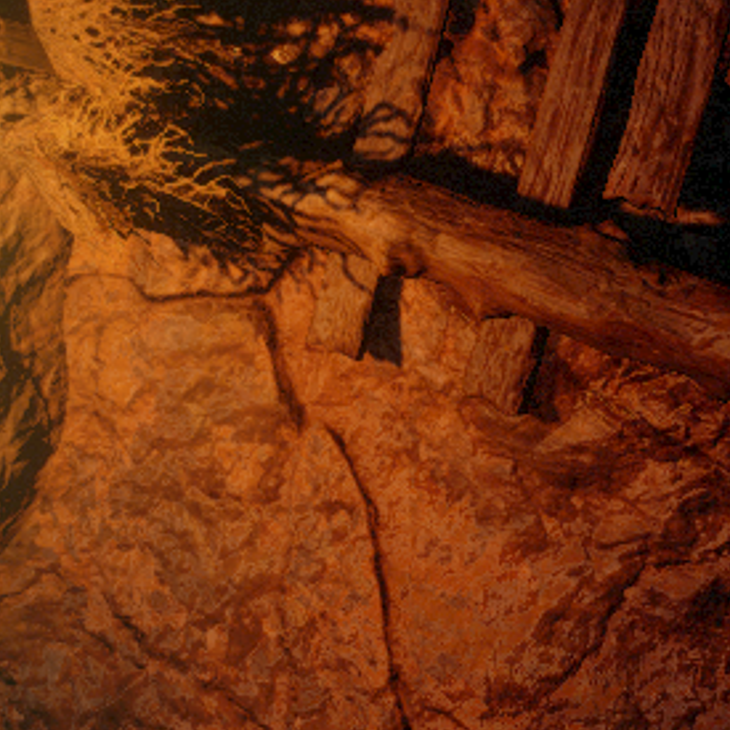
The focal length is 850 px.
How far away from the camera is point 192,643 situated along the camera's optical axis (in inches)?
169

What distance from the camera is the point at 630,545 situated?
324cm

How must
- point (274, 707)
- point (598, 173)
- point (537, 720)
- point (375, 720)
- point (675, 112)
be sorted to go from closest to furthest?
point (675, 112), point (598, 173), point (537, 720), point (375, 720), point (274, 707)

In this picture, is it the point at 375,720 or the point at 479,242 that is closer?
the point at 479,242

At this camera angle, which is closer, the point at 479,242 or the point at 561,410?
the point at 479,242

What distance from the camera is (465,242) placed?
8.90 ft

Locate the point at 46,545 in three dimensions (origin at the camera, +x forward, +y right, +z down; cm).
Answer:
(462, -156, 86)

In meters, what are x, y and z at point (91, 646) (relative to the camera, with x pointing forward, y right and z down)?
(4.69, -1.35, 1.37)

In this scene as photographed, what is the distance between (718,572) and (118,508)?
9.26ft

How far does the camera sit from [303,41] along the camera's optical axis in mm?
3266

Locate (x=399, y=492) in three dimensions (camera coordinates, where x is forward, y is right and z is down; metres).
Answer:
(3.73, 0.17, 0.52)

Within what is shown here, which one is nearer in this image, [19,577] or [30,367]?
[30,367]

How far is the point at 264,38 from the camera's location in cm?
328

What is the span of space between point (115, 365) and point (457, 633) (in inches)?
80.3

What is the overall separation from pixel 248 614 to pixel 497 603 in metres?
1.24

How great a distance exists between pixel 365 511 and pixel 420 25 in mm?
2069

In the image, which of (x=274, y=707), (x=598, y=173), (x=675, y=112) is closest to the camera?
(x=675, y=112)

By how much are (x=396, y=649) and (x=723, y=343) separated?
199 cm

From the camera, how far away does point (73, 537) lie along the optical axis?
15.0 feet

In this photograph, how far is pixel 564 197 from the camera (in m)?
2.87

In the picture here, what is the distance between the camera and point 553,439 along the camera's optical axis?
3.19m

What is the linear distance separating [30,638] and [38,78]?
2901 mm

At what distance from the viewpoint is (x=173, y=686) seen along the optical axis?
14.5 ft
